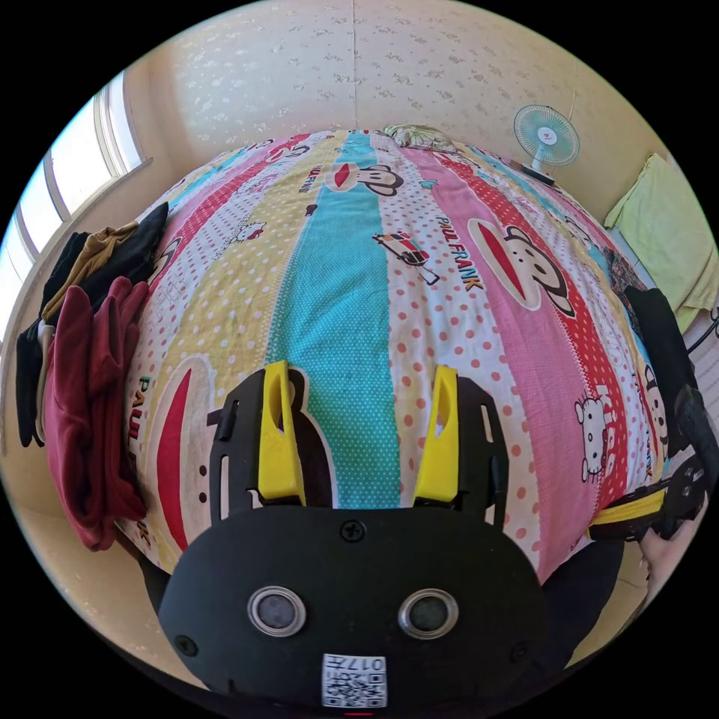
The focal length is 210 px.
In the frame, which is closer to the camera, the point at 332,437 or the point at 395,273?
the point at 332,437

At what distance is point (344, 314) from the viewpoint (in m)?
0.191

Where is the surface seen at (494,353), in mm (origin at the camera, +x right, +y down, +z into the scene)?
(118, -12, 168)

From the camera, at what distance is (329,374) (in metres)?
0.164

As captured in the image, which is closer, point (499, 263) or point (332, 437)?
point (332, 437)

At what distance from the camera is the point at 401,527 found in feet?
0.153

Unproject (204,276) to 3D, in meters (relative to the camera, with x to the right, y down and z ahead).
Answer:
(-0.207, -0.118, 0.216)

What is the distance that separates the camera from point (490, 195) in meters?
0.356

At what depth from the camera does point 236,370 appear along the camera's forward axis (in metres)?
0.165

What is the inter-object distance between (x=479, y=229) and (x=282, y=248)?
30.9cm

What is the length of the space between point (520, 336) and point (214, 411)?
0.292 metres

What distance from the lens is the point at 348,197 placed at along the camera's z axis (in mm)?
315

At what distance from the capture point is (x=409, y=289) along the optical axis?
0.207 meters

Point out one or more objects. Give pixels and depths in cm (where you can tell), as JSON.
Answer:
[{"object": "bed", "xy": [359, 269], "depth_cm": 22.0}, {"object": "red thermal shirt", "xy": [90, 419]}, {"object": "dark garment", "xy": [663, 359]}, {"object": "small fan", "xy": [547, 138]}]

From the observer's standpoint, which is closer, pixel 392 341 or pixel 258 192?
pixel 392 341

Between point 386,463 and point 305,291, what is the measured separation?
175mm

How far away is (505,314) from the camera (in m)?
0.191

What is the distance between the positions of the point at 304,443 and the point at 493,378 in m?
0.156
